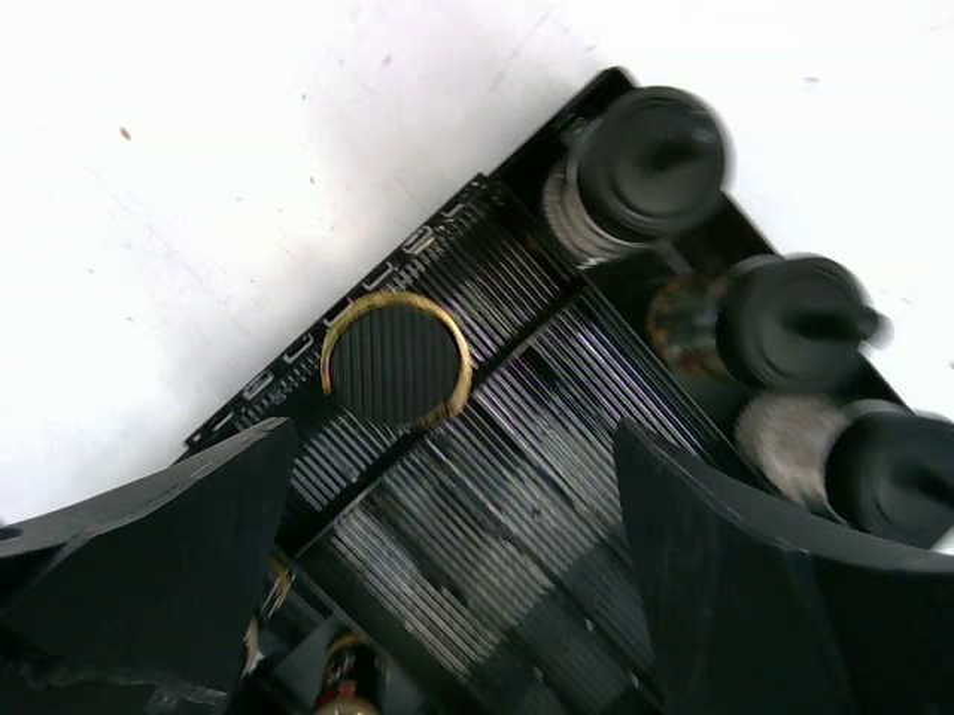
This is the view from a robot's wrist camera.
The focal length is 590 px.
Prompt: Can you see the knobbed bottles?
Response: Yes

